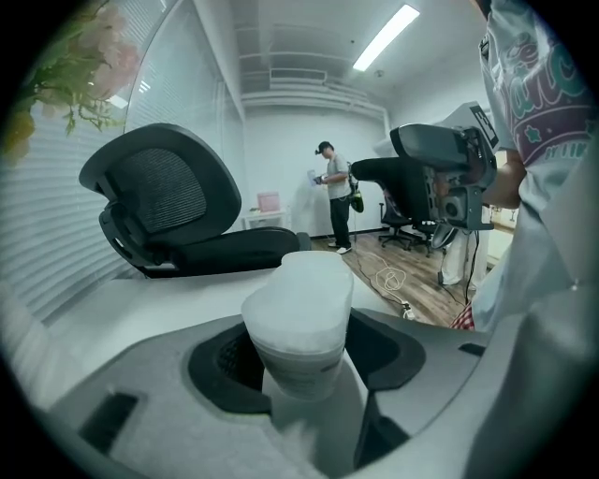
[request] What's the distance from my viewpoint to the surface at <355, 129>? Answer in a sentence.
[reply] The distance from the camera to the surface at <355, 129> is 96.2in.
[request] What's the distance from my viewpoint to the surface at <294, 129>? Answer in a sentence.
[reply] The distance from the camera to the surface at <294, 129> is 87.6in.
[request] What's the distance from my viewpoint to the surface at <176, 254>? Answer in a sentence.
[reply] The distance from the camera to the surface at <176, 254> is 7.5in.
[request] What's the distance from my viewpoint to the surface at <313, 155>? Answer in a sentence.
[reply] The distance from the camera to the surface at <313, 155> is 95.4in.
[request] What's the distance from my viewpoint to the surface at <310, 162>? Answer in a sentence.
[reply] The distance from the camera to the surface at <310, 162> is 96.2in.
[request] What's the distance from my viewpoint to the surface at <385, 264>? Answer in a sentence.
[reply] The distance from the camera to the surface at <385, 264> is 68.4in.
